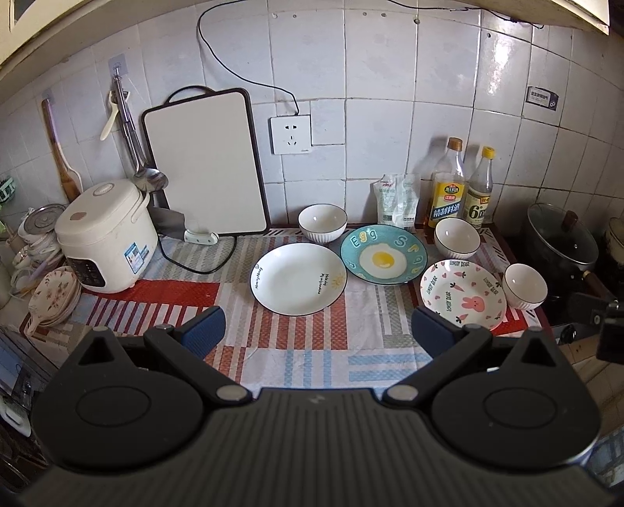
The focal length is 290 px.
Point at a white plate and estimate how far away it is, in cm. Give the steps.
Pixel: (298, 279)
Opposite edges: (250, 279), (346, 279)
Size in the image = 346 - 250 = 96 px
Real size ≈ 20.3 cm
Depth = focal length · real size / size in the image = 290 · 20.3 / 96 = 61.3 cm
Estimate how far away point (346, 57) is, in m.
0.506
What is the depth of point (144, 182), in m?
0.609
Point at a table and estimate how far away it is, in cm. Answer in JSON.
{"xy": [296, 351], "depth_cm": 50.2}
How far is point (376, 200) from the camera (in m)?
0.721
